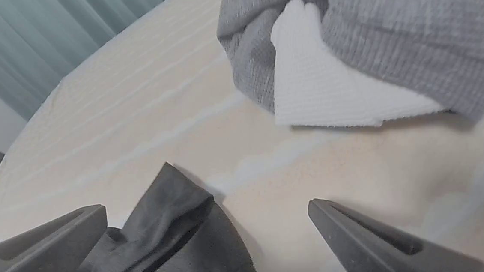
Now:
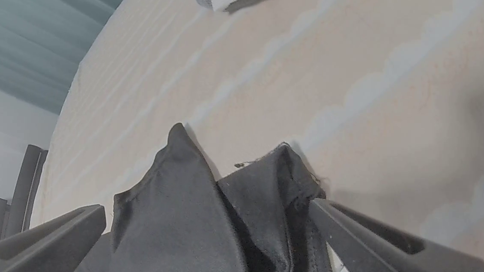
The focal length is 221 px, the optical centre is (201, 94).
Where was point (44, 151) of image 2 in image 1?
[1, 154]
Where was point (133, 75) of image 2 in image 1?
[110, 145]
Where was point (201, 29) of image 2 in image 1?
[235, 135]
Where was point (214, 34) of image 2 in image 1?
[262, 159]
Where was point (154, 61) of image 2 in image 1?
[145, 145]
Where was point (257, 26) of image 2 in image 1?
[355, 188]
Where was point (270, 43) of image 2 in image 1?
hidden
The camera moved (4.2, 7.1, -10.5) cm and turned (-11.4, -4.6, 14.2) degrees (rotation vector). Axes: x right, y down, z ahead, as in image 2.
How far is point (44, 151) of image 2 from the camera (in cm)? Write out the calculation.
Same point in image 1: (1, 154)
Lens distortion: too large to triangulate
Depth by eye ~ 207.7 cm
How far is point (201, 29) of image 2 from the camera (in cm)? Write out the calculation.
Same point in image 1: (235, 135)
Lens distortion: small
Without the rotation = (235, 135) rotated by (11.4, 4.6, -14.2) degrees = (256, 80)
Parallax in x = 256 - 201 = 55 px
Pixels from centre = 256 - 201 = 55 px
Depth = (focal length * move right - pixels from centre * move ahead) / parallax = (221 * 4.2 - 55 * (-10.5)) / 55 = (928.2 - (-577.5)) / 55 = 1505.7 / 55 = 27.4 cm
